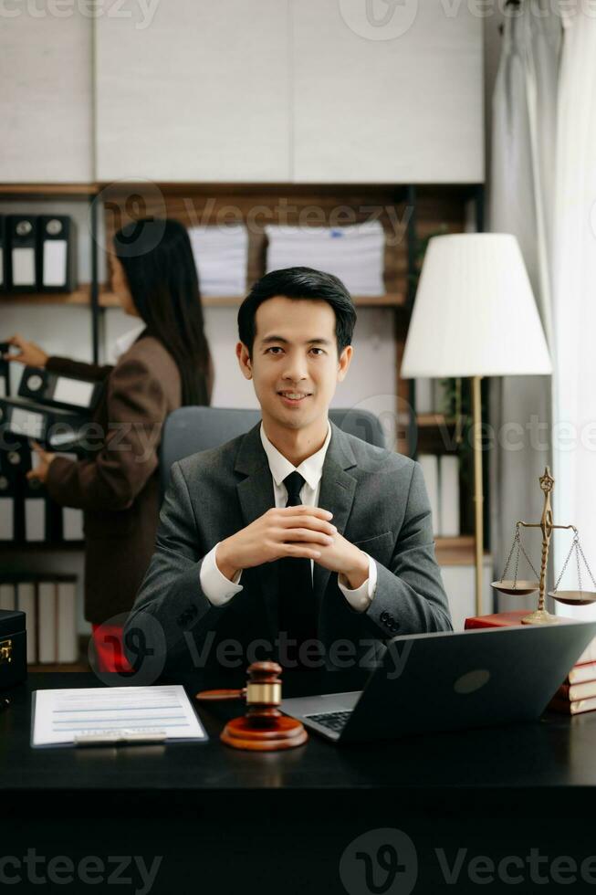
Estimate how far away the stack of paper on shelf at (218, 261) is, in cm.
539.8
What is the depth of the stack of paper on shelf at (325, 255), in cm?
541.1
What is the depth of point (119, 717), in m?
3.17
